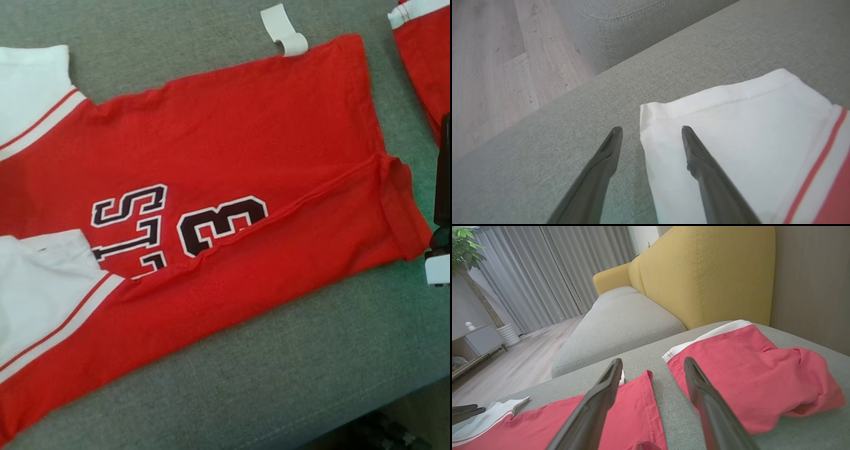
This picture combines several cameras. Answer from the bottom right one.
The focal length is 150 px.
**I need the depth offset of the white ribbed pot at pixel x=508, y=335 relative to the point at x=748, y=265, please. (Unit: meters) Use a full sentence.**
The depth of the white ribbed pot at pixel x=508, y=335 minus the depth of the point at x=748, y=265 comes out to 2.10m.

**Distance of the point at x=543, y=336 from the lens? (Unit: meters) Use a full sentence.**
The distance between the lens and the point at x=543, y=336 is 2.57m.

**what depth is the mustard-yellow upholstered backrest at pixel x=700, y=272 at
(Unit: meters) Use a full sentence.**
From the lens, the mustard-yellow upholstered backrest at pixel x=700, y=272 is about 0.47m away.

**What's the straight distance from the white ribbed pot at pixel x=508, y=335 over to the mustard-yellow upholstered backrest at pixel x=700, y=272? (Unit: meters) Use a full sentence.**
The white ribbed pot at pixel x=508, y=335 and the mustard-yellow upholstered backrest at pixel x=700, y=272 are 3.37m apart.

**Are the camera and the point at x=570, y=306 separated by more than 6.3m?**
no

**camera to the point at x=569, y=283 distance pls
(Unit: meters) Use a full sentence.**
Judging by eye, the point at x=569, y=283 is 3.11m from the camera.

**How far into the scene is the point at x=642, y=269, counting from the camera? (Unit: meters) Use a full sentence.**
The point at x=642, y=269 sits 1.28m from the camera.

**Where along the depth axis is the point at x=522, y=351, counting from the camera? (Unit: meters) Use a full sentence.**
The z-distance from the camera to the point at x=522, y=351 is 2.19m.

